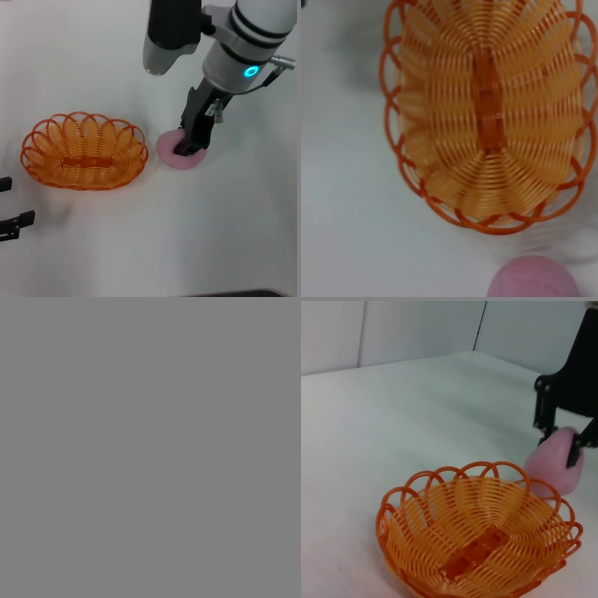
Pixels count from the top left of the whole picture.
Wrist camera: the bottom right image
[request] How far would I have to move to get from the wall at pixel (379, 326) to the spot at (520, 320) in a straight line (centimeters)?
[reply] 33.0 cm
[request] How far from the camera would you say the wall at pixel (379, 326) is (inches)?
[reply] 21.6 in
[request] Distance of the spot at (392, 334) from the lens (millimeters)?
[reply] 581 mm
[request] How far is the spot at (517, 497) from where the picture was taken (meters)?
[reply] 0.300 m
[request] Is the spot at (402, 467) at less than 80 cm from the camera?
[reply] yes
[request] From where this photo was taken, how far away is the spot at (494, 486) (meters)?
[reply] 0.302 m
